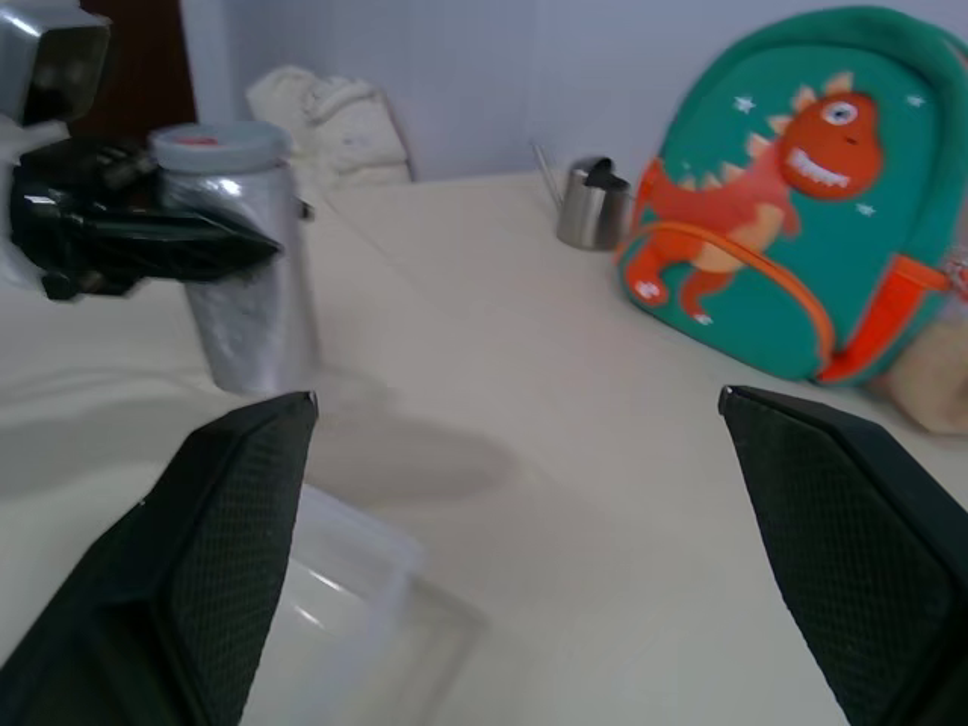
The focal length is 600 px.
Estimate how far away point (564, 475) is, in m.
0.360
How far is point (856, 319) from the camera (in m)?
0.440
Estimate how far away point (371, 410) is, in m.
0.390
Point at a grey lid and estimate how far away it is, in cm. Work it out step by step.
Pixel: (247, 144)
Opposite edges: (154, 151), (290, 145)
Span in pixels = √((290 − 154)² + (151 − 145)²) = 136 px
True span ≈ 5.2 cm
Depth = focal length × true span ÷ span in pixels = 600 × 5.2 ÷ 136 = 22.9 cm
